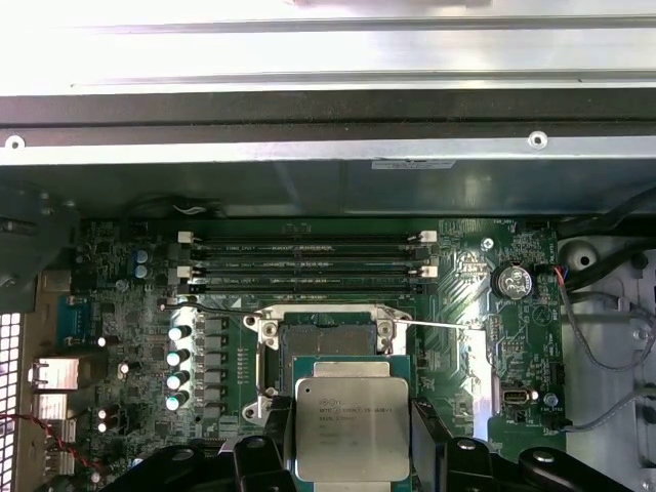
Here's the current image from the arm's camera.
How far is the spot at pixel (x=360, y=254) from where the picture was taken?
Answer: Roughly 25.0cm from the viewpoint.
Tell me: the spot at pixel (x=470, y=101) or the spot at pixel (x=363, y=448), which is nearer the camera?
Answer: I'd say the spot at pixel (x=470, y=101).
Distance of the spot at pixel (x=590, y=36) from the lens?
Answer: 27.7cm or so.
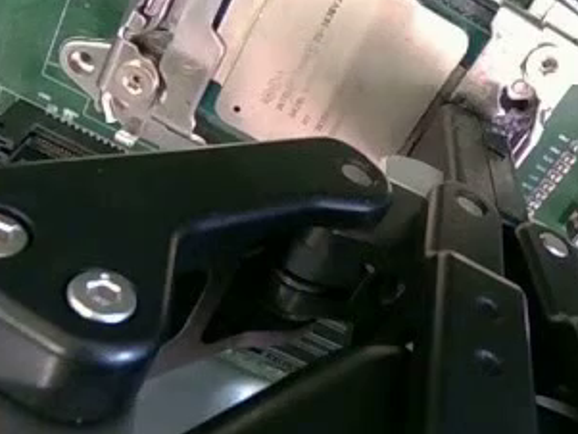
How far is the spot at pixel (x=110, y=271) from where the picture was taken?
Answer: Roughly 7.9cm from the viewpoint.
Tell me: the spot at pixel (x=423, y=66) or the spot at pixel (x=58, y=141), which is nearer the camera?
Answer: I'd say the spot at pixel (x=423, y=66).
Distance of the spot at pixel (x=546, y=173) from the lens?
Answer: 16.2cm or so.
